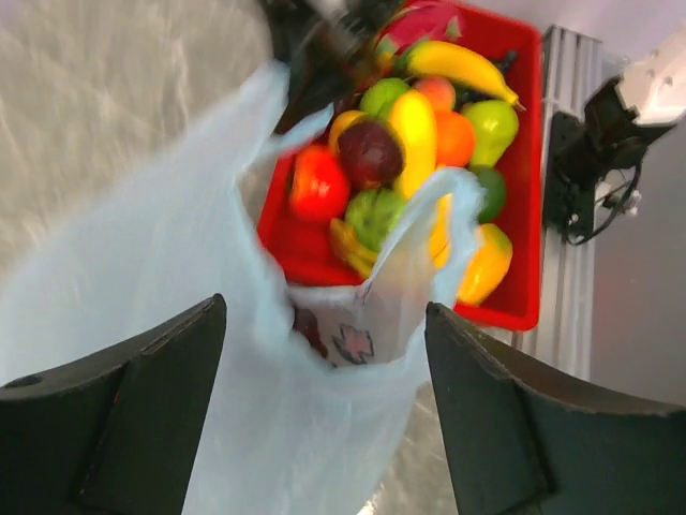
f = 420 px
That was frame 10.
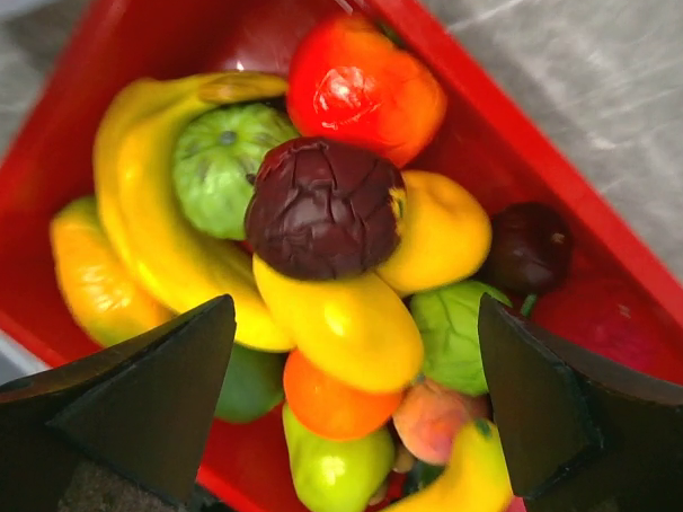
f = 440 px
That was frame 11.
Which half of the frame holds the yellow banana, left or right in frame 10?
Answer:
Right
